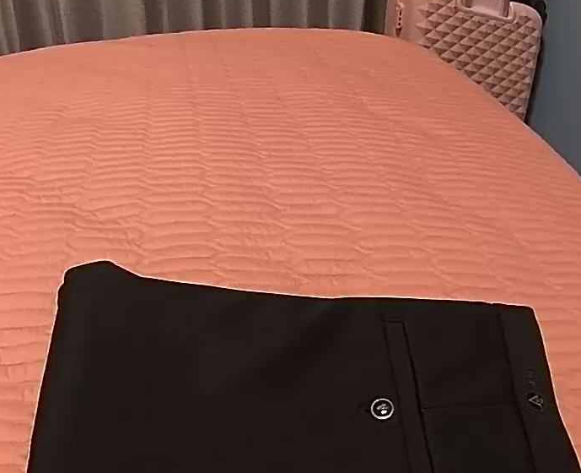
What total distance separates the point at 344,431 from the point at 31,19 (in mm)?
1533

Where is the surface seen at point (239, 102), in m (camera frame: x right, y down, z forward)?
(-0.063, -0.191, 0.728)

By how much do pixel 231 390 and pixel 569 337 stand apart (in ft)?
0.97

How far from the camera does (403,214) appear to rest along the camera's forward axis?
0.51m

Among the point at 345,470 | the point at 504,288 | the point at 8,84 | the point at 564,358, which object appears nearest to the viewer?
the point at 345,470

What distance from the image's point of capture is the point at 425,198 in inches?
21.43

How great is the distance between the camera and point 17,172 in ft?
1.78

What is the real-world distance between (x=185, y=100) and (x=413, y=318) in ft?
1.69

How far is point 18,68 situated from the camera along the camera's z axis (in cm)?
90.4

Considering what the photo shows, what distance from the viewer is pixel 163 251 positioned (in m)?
0.43

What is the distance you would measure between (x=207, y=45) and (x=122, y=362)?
2.742 ft

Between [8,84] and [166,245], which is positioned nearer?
[166,245]

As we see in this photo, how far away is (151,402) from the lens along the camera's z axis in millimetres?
281

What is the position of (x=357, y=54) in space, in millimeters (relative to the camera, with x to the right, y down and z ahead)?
(145, -358, 982)

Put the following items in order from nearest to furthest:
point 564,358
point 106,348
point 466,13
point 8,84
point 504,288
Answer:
point 106,348, point 564,358, point 504,288, point 8,84, point 466,13

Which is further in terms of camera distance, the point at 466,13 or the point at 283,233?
the point at 466,13

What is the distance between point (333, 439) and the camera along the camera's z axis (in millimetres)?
271

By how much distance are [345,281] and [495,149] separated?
40.3 centimetres

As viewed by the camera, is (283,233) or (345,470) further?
(283,233)

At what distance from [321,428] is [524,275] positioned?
0.930 feet

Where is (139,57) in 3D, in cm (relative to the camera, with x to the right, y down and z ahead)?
(-25.9, -34.8, 92.1)

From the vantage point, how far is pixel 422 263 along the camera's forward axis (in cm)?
44.8

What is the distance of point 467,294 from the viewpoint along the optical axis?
423mm
